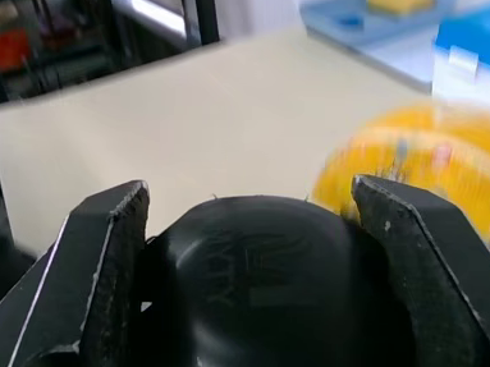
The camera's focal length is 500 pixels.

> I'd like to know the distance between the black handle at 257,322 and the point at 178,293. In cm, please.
1.4 centimetres
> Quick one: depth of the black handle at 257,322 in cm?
7.1 centimetres
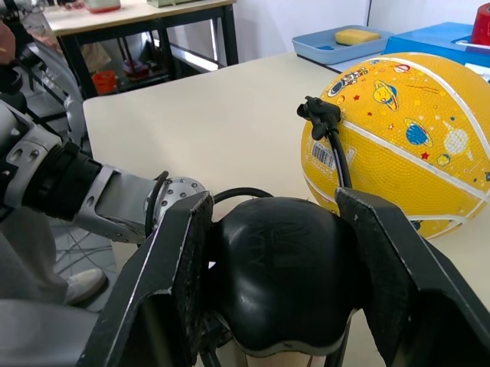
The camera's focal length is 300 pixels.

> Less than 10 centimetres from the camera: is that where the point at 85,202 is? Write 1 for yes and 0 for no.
0
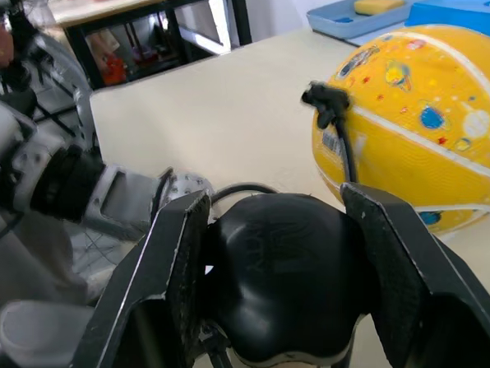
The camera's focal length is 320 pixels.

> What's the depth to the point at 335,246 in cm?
7.7 centimetres
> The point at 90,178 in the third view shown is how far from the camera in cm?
26.3 centimetres
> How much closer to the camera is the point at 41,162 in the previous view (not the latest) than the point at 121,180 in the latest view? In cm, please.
4.1 centimetres
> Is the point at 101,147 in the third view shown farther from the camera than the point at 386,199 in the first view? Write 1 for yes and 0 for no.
1
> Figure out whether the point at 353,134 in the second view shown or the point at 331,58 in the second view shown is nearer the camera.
the point at 353,134 in the second view shown
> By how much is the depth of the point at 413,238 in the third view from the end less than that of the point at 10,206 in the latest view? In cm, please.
17.6 centimetres
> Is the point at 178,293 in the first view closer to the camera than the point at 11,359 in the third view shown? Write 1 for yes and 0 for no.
1
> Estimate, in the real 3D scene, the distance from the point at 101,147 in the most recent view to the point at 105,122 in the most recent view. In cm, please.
9.6 centimetres
